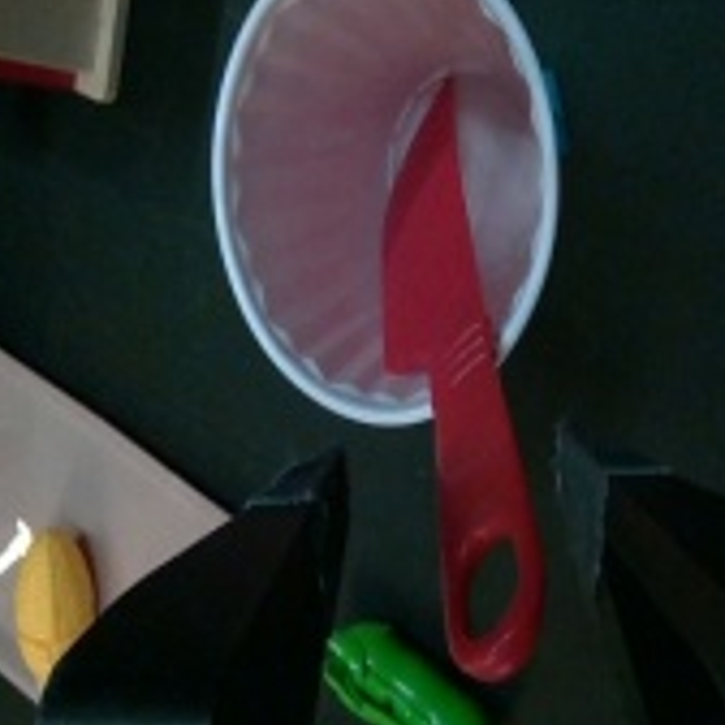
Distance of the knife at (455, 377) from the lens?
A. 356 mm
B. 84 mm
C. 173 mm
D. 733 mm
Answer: C.
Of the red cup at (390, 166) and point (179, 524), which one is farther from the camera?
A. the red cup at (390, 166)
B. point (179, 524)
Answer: B.
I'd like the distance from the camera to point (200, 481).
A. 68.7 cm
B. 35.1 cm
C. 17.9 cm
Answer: B.
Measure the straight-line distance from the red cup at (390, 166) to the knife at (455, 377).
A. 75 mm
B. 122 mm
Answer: B.
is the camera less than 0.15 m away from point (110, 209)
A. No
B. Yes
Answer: A.
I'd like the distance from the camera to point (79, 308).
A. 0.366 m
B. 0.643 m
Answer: A.
